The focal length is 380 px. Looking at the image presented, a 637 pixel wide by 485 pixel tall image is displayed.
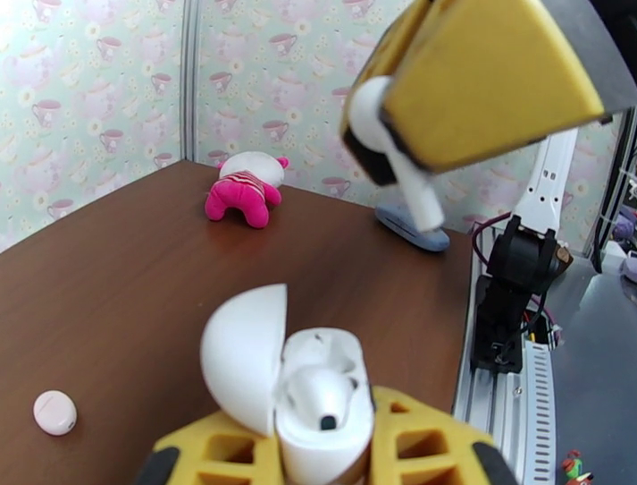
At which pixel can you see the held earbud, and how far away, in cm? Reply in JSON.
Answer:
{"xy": [397, 161], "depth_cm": 6.7}

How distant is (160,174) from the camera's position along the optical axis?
79.8 centimetres

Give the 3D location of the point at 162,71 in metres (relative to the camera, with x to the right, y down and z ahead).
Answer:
(-0.382, -0.412, 0.787)

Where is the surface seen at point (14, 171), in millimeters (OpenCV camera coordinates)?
(-546, -118, 487)

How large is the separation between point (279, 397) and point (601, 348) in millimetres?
554

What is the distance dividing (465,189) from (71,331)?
0.724m

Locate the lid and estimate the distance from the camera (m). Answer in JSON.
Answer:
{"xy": [240, 352], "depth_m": 0.073}

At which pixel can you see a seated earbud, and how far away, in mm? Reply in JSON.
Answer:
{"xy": [326, 395], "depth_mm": 68}

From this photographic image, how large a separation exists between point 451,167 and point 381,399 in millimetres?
54

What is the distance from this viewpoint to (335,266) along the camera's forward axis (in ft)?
1.823

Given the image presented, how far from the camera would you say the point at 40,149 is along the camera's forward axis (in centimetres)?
53.5

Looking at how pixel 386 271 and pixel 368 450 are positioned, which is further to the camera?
pixel 386 271

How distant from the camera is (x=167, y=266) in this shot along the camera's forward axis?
20.09 inches

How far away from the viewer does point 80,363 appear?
33.3 cm

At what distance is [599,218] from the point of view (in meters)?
0.606

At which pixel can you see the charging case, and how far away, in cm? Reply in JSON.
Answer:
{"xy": [322, 429], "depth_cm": 6.6}

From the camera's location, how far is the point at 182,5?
0.766m

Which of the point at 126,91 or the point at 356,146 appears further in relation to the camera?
the point at 126,91

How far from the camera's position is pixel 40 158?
21.26 inches

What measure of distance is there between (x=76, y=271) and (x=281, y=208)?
1.279ft

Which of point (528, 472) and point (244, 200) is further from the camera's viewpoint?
point (244, 200)
